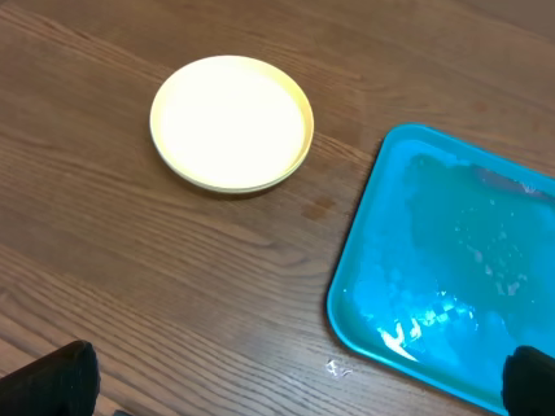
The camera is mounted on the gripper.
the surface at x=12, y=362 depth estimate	37.9 centimeters
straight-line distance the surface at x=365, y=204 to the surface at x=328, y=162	7.0 centimeters
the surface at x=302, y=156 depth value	48.6 centimeters
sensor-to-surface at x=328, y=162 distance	51.1 centimeters
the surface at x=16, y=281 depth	41.1 centimeters
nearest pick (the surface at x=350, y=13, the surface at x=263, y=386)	The surface at x=263, y=386
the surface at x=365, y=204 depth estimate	48.1 centimeters
